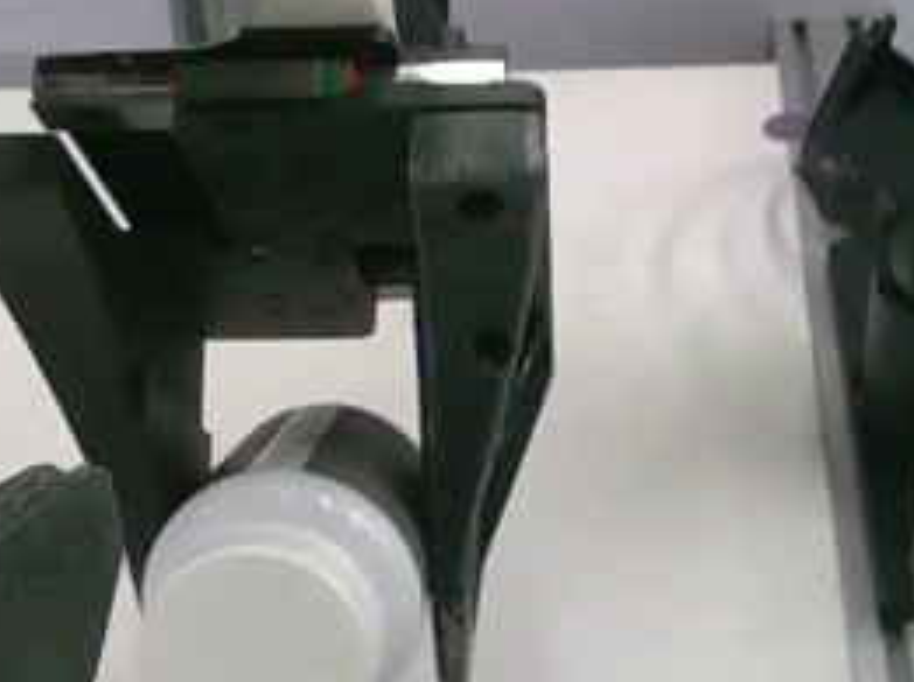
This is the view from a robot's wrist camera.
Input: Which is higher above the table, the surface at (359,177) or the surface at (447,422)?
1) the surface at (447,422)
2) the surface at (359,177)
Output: 2)
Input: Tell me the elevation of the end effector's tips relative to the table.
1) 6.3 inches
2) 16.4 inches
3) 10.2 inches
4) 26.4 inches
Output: 3)
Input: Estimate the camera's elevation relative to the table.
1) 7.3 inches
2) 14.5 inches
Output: 2)
